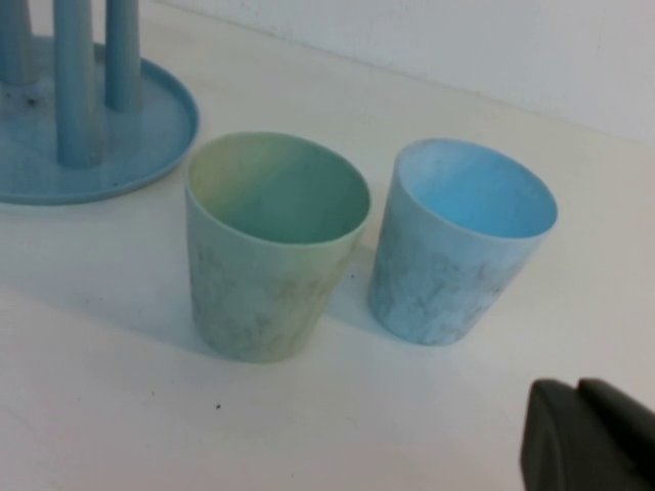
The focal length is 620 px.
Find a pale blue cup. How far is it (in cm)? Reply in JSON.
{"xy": [461, 240], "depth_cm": 26.2}
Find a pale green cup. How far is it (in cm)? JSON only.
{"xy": [273, 246], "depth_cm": 22.7}
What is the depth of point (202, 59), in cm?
49.8
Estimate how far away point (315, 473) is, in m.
0.261
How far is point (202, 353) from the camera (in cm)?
29.2
